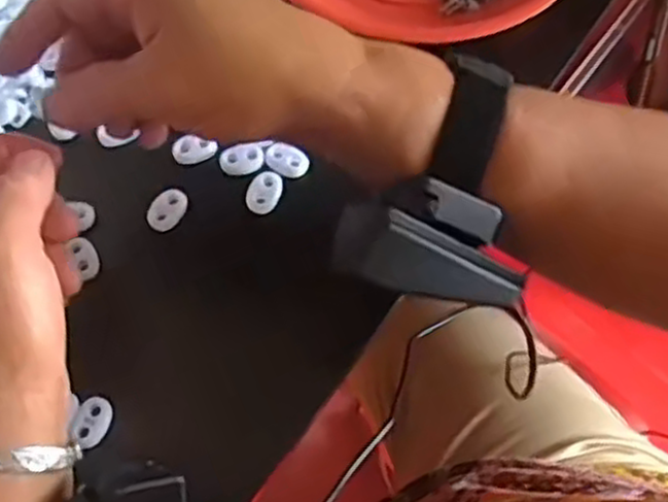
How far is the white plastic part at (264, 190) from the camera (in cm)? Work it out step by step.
Edge pixels: (264, 171), (264, 215)
True size ~ 2.2 cm
Size in the image = 215 - 171 = 44 px
Focal length ~ 770 px
Distance from the camera = focal length * true size / size in the image = 770 * 2.2 / 44 = 38.5 cm
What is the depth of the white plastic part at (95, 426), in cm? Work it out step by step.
Edge pixels: (91, 396), (91, 449)
True size ~ 2.3 cm
Size in the image = 449 - 396 = 53 px
Distance from the camera = focal length * true size / size in the image = 770 * 2.3 / 53 = 33.4 cm
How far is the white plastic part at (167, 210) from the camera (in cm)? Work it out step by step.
Edge pixels: (182, 191), (152, 229)
True size ~ 2.4 cm
Size in the image = sqrt((182 - 152)**2 + (229 - 191)**2) = 48 px
Distance from the camera = focal length * true size / size in the image = 770 * 2.4 / 48 = 38.5 cm
